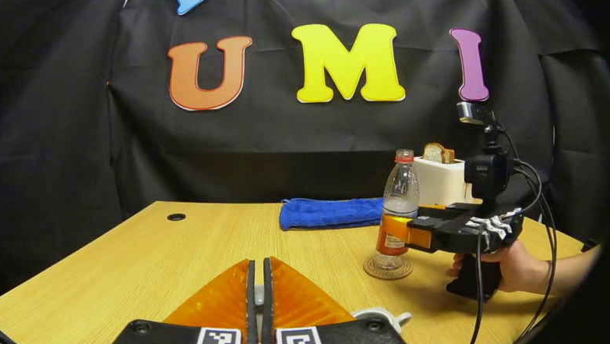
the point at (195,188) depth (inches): 31
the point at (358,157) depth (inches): 30
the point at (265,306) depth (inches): 4
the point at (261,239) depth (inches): 21
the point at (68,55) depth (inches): 18
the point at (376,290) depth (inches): 13
